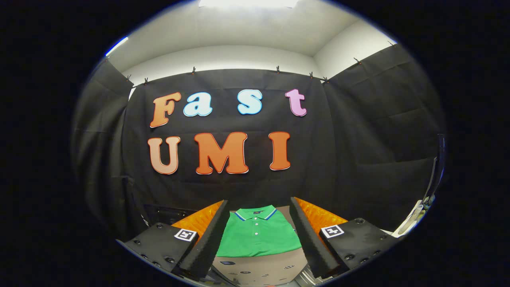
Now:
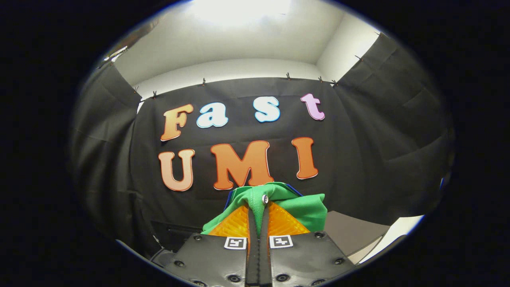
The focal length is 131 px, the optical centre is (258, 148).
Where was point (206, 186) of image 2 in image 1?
[189, 171]
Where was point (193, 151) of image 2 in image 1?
[178, 138]
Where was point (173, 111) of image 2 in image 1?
[163, 99]
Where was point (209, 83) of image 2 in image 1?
[198, 72]
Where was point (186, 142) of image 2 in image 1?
[173, 129]
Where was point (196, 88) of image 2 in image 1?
[186, 76]
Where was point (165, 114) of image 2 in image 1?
[154, 101]
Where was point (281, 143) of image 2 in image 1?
[258, 135]
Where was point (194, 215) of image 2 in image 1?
[178, 197]
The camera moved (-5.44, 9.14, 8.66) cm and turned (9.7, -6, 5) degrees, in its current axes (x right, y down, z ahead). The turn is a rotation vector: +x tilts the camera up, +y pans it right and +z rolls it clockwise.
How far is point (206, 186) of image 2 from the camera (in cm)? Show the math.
Same point in image 1: (189, 171)
Lens distortion: too large to triangulate
Depth ≈ 75.1 cm
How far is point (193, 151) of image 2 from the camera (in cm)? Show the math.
Same point in image 1: (178, 138)
Lens distortion: too large to triangulate
Depth ≈ 81.4 cm
